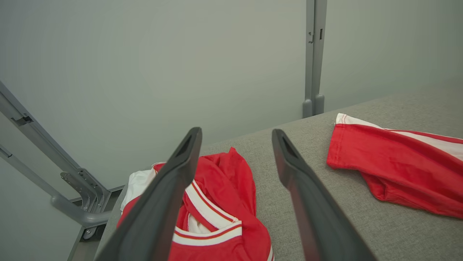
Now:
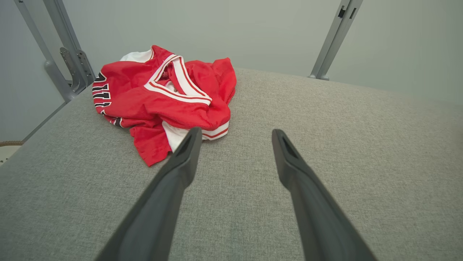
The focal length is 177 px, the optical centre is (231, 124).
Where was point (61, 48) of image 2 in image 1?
[61, 173]
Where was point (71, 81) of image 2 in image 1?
[79, 198]
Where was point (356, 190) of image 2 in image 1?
out of view
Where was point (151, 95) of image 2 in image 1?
[181, 254]
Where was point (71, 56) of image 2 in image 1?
[72, 176]
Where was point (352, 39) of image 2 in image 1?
[330, 56]
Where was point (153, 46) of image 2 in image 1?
[155, 166]
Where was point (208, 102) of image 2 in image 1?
[240, 229]
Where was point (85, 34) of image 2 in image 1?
[80, 153]
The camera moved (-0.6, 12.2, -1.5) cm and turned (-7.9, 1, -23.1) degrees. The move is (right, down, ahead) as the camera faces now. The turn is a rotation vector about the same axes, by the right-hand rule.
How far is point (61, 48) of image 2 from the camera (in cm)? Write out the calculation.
In image 1: (61, 173)
Lens distortion: too large to triangulate
Estimated depth ≈ 63.3 cm
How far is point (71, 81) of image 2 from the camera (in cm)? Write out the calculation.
In image 1: (79, 198)
Lens distortion: too large to triangulate
Estimated depth ≈ 73.0 cm
